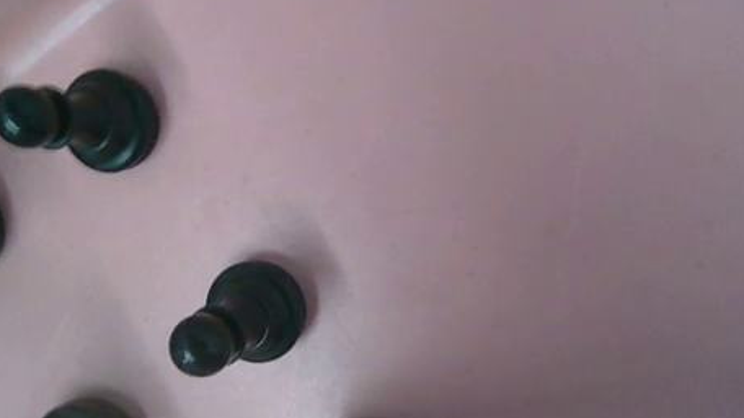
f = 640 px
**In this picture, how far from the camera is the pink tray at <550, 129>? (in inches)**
3.4

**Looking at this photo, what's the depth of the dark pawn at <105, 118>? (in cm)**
9.3

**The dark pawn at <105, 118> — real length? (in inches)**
0.9

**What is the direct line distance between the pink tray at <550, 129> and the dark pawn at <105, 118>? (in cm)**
6.3

